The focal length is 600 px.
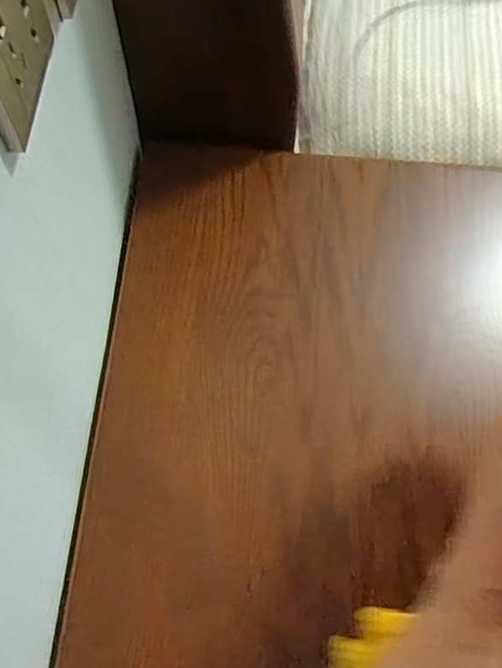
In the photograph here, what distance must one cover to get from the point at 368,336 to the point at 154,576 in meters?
0.291

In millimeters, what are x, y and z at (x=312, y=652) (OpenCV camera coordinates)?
(47, 243, 453)

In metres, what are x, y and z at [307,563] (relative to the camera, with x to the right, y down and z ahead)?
(0.046, 0.185, 0.481)

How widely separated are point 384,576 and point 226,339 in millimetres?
239

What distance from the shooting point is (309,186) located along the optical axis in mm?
634

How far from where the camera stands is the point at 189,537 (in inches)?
19.11

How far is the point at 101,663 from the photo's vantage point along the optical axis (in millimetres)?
445

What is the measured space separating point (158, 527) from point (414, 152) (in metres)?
0.499

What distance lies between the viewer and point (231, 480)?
0.501 meters

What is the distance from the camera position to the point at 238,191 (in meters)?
0.620

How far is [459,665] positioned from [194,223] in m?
0.430

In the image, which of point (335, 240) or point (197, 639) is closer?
point (197, 639)

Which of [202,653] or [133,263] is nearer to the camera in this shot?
[202,653]

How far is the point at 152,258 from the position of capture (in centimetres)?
57.9

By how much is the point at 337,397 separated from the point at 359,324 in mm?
86

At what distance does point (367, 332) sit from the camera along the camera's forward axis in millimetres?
588

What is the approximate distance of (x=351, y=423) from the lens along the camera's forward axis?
53.1 centimetres

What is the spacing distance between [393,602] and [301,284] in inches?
11.40

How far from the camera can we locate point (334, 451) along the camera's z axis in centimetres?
51.5

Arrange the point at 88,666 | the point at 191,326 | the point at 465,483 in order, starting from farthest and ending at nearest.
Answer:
1. the point at 191,326
2. the point at 465,483
3. the point at 88,666

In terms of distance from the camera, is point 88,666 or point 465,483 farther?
point 465,483

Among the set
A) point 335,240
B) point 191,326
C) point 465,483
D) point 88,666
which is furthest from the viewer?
point 335,240

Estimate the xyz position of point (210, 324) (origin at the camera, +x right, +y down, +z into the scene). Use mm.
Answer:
(-37, -9, 555)
